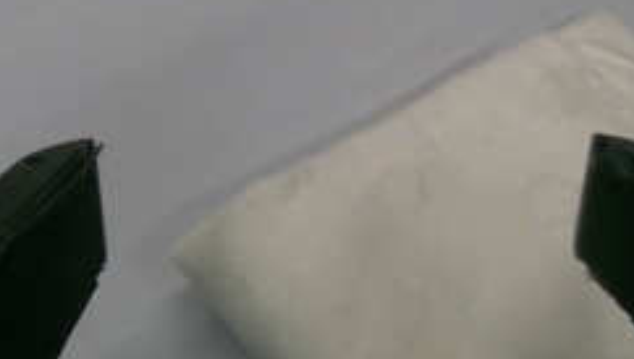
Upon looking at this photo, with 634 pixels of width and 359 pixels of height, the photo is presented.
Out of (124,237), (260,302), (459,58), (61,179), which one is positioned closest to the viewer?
(61,179)

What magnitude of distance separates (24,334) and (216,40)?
12.9cm

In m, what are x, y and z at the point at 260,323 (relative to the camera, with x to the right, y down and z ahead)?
(-0.013, 0.031, 0.126)

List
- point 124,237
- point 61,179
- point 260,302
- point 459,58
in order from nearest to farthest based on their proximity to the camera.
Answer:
point 61,179, point 260,302, point 124,237, point 459,58

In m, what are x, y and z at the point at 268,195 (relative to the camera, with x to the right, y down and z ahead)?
(-0.012, 0.004, 0.137)

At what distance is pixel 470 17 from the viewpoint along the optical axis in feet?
0.637

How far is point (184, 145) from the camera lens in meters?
0.162

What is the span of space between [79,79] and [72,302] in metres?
0.107

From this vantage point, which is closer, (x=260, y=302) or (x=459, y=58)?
(x=260, y=302)

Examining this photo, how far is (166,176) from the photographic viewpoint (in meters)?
0.157

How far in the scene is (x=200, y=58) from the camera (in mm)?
178

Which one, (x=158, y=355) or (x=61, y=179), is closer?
(x=61, y=179)

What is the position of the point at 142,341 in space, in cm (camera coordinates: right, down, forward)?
(-4.2, 3.8, 13.6)

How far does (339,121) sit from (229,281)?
0.063 meters

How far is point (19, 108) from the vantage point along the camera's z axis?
0.164 metres

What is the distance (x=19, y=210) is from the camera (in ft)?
0.231

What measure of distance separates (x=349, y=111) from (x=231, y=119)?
3.5 cm

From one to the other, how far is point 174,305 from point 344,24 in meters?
0.106

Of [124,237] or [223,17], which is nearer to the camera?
[124,237]

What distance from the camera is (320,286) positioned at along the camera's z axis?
12.8 centimetres

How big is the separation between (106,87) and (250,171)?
54 millimetres

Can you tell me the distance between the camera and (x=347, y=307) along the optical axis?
0.127 metres

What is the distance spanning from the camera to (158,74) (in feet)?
0.570
